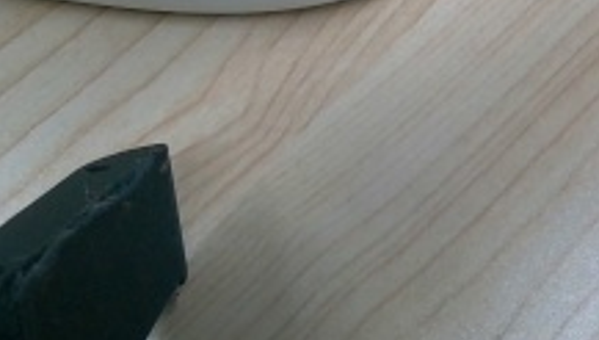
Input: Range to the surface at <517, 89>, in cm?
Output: 10.9 centimeters.
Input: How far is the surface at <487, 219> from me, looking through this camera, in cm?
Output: 9.9 centimeters.
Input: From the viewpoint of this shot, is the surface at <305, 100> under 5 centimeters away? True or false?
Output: False.
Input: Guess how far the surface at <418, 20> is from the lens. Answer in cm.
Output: 11.9 centimeters.
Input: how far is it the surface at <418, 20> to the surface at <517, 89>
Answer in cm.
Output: 2.5 centimeters.
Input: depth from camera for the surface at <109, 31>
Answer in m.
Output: 0.128 meters.
